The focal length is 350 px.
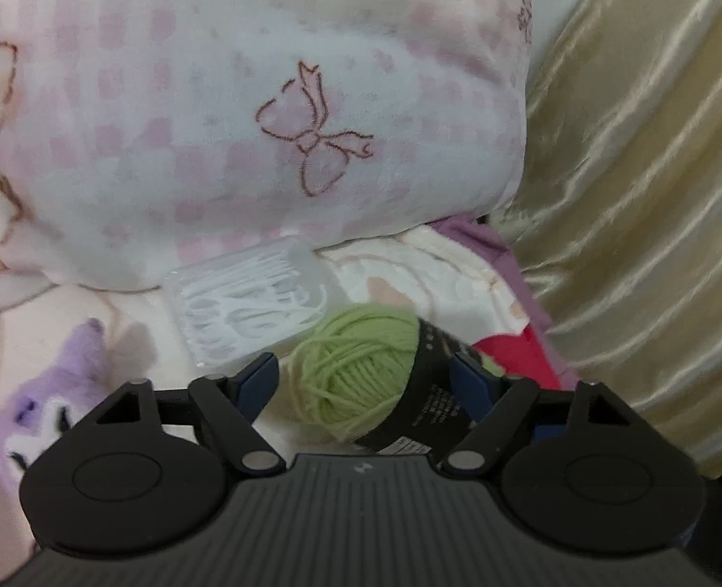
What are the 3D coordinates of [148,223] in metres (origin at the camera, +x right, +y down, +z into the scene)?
(-0.109, -0.035, 0.154)

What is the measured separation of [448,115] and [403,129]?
4.1 centimetres

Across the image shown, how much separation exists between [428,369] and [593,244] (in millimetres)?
549

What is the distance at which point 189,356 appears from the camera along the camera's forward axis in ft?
0.513

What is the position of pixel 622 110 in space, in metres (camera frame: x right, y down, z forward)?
(0.430, -0.291, 0.394)

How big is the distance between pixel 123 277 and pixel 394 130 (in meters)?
0.180

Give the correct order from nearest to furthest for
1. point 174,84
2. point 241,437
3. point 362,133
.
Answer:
point 241,437, point 174,84, point 362,133

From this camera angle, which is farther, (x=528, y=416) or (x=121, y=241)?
(x=121, y=241)

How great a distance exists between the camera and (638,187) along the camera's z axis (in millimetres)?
422

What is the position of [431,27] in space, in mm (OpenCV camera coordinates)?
(46, -171, 176)

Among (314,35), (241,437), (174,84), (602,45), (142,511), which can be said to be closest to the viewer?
(142,511)

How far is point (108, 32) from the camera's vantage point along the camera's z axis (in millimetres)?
95

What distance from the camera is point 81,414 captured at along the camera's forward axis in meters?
0.101

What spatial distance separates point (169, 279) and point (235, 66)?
0.386ft

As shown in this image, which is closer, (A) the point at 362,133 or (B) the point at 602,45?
(A) the point at 362,133

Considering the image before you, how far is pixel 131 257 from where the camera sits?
0.158 metres

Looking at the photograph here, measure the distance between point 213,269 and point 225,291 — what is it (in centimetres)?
1.7

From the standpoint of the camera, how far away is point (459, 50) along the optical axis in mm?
194

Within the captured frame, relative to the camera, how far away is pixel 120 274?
0.157 m

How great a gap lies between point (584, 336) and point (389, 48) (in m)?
0.523

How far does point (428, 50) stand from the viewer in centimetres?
18.6

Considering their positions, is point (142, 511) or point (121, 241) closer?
point (142, 511)

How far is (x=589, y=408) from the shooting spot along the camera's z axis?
76mm
